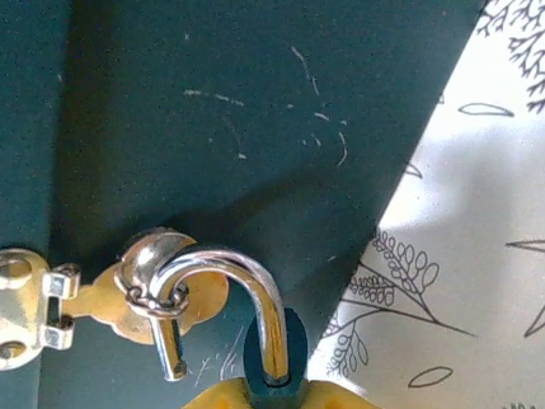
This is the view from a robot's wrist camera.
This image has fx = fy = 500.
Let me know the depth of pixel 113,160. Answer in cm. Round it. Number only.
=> 7
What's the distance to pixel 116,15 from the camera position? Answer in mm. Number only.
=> 62
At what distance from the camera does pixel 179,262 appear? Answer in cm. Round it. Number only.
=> 7
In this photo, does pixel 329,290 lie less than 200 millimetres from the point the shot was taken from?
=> yes
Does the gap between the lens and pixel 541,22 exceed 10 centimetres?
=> no
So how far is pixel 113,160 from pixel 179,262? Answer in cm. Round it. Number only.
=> 2
